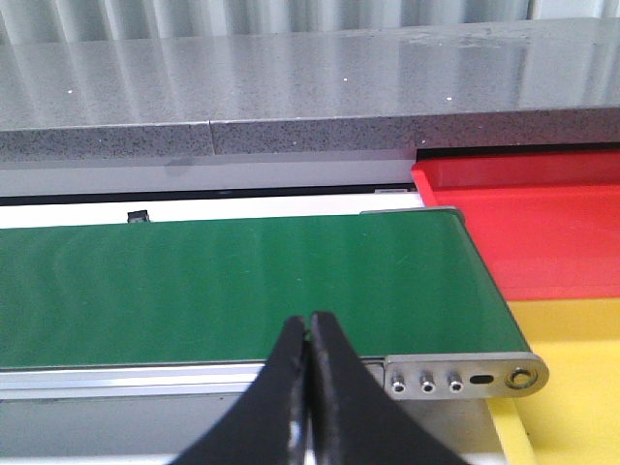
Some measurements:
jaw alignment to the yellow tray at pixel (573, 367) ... Right: 0.167 m and down: 0.126 m
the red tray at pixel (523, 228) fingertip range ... 0.404 m
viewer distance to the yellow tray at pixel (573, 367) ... 0.310 m
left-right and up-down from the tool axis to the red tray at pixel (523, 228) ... Right: 0.203 m and down: 0.098 m
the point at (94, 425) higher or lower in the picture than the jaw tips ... Lower
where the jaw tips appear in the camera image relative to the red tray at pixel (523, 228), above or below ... Below
